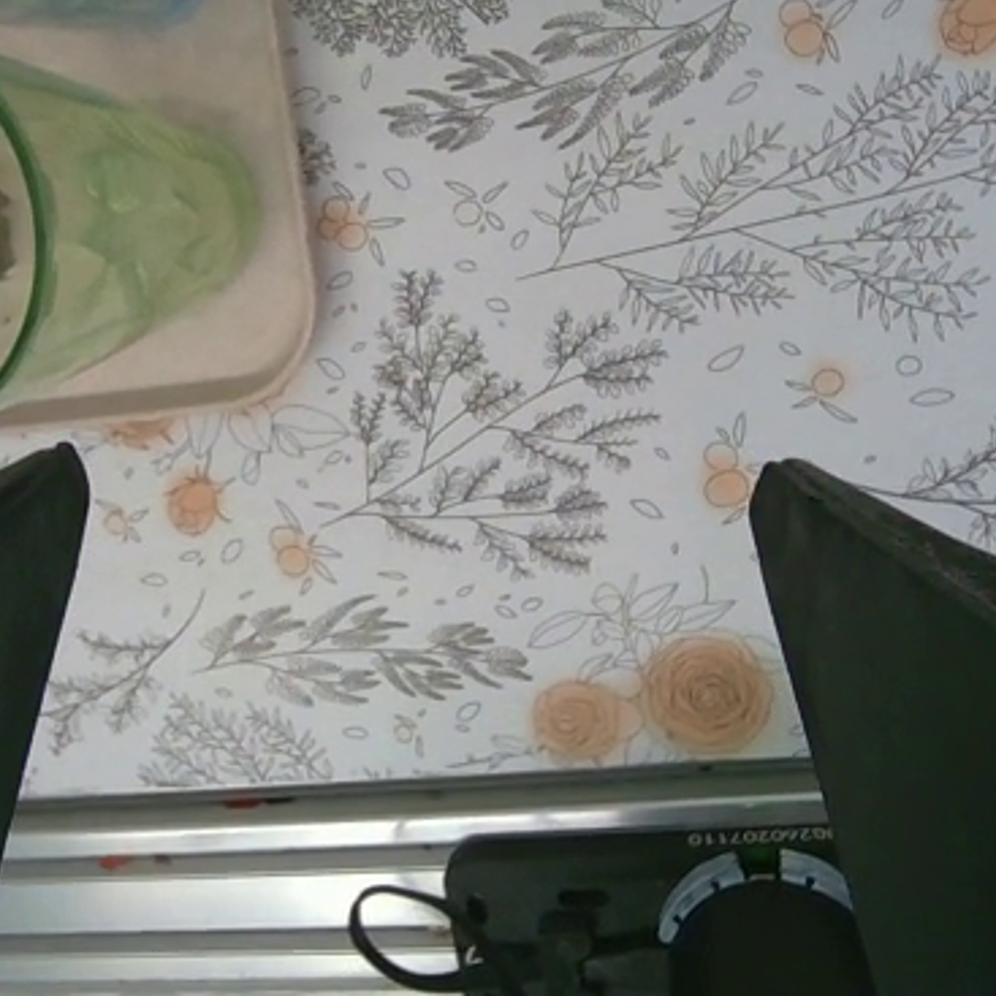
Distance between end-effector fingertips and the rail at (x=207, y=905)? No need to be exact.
roughly 12 in
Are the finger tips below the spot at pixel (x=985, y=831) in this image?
no
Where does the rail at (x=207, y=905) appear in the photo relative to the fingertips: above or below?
below
